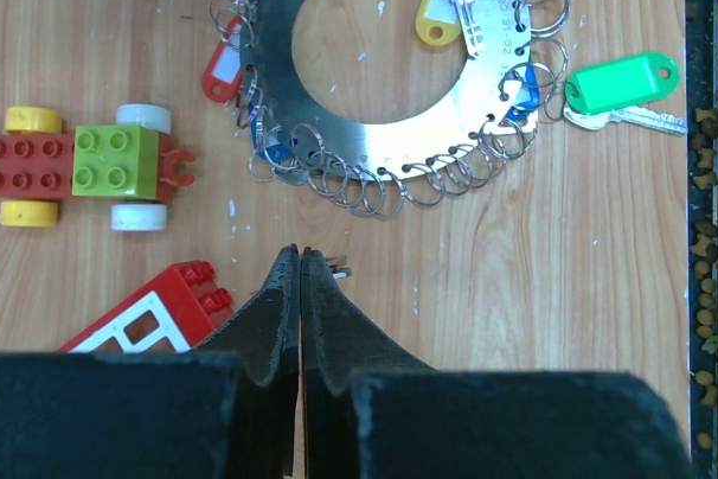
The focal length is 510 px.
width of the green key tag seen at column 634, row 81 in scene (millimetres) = 21
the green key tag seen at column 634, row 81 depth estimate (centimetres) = 22.7
